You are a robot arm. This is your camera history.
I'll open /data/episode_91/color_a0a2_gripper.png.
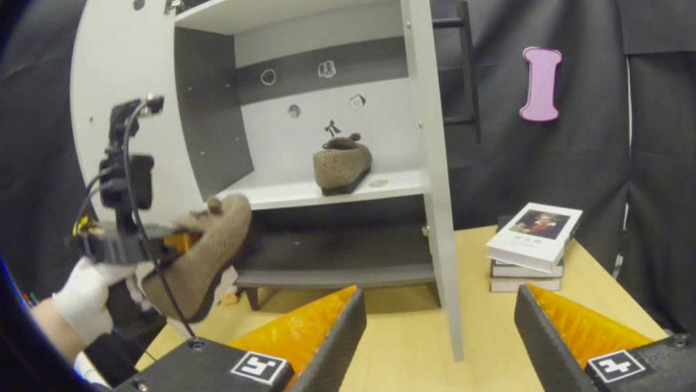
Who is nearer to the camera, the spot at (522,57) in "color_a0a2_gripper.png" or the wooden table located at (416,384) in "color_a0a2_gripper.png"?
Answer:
The wooden table located at (416,384) in "color_a0a2_gripper.png"
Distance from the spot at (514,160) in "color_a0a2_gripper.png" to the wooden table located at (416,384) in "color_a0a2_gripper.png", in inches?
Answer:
33.1 in
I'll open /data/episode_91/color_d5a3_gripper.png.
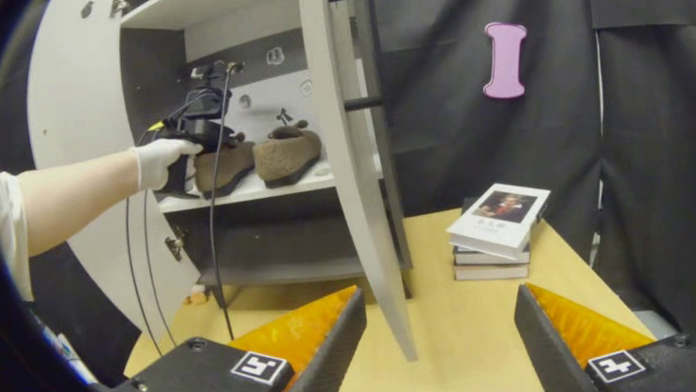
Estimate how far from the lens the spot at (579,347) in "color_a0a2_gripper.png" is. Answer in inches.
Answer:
2.7 in
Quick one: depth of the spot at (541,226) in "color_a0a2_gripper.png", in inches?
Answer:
23.9 in
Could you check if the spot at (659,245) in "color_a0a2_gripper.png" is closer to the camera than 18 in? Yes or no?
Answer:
No
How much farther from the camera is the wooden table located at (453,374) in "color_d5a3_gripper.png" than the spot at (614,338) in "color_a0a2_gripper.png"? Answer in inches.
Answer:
12.8 in
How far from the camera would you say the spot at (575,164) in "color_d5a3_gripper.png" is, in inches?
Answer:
33.3 in
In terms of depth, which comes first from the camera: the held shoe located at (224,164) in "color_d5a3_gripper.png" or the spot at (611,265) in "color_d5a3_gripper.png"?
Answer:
The held shoe located at (224,164) in "color_d5a3_gripper.png"
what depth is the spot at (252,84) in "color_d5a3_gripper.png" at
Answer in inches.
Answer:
27.5 in
